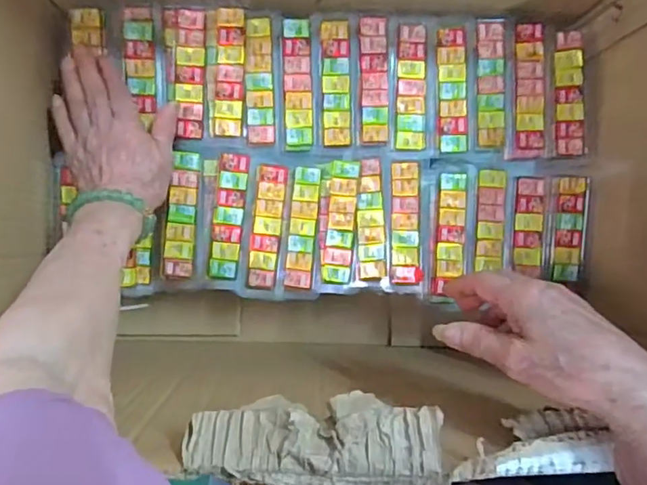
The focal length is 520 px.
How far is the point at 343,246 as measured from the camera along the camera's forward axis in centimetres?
51.5

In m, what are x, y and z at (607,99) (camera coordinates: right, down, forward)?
(0.267, -0.135, 0.490)

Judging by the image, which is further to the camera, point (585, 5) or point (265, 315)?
point (265, 315)

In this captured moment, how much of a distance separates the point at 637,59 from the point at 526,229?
0.566 ft

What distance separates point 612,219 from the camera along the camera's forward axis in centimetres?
47.7

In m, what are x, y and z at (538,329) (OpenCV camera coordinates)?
(0.126, 0.051, 0.305)

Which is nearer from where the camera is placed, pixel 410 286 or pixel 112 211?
pixel 112 211

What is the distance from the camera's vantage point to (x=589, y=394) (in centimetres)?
28.0

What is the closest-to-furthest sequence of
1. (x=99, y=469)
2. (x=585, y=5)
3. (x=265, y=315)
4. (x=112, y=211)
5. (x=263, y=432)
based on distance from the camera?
(x=99, y=469), (x=263, y=432), (x=112, y=211), (x=585, y=5), (x=265, y=315)

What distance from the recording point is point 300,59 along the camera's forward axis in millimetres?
512

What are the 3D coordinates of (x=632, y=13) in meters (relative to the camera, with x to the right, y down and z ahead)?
(0.265, -0.196, 0.448)

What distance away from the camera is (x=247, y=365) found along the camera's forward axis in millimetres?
519

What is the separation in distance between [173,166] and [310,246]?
0.15 metres

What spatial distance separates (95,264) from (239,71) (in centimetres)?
24.5

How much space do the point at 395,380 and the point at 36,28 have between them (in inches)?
17.78

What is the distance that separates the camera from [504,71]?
50.8cm

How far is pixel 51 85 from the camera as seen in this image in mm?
491

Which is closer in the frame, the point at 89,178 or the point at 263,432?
the point at 263,432

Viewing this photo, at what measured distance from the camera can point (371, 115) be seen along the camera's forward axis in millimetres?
518

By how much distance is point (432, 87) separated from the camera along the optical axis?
0.51 m

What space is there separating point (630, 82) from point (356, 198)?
10.35 inches

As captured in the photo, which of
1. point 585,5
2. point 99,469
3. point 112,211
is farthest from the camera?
point 585,5

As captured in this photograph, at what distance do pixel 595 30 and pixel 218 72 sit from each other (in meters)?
0.36
